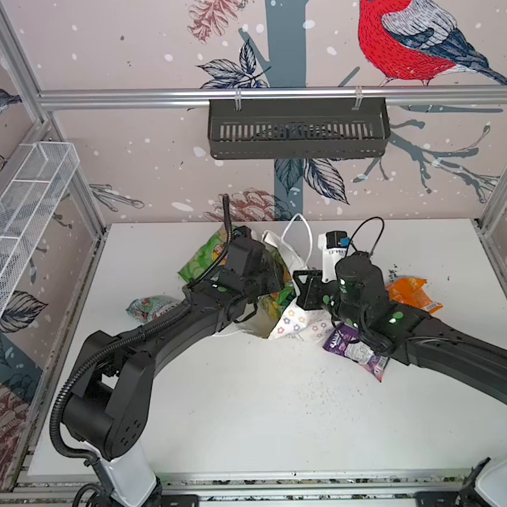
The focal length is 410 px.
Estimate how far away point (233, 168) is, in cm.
112.9
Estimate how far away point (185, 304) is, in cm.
61.8
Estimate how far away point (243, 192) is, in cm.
119.6
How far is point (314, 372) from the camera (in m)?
0.936
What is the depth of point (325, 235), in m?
0.728
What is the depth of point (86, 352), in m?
0.487
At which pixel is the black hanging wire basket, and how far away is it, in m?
(237, 131), 0.948 m
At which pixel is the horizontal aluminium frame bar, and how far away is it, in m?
(227, 94), 0.945 m
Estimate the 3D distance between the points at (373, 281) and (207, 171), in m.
0.689
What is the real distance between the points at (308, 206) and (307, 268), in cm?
47.5
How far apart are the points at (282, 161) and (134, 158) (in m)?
0.398
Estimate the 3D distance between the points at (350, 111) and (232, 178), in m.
0.375
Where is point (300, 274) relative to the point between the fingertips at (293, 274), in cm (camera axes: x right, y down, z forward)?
1.3, -0.2, -2.7
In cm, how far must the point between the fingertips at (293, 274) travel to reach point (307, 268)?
3.8
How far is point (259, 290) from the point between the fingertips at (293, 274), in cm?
8.0
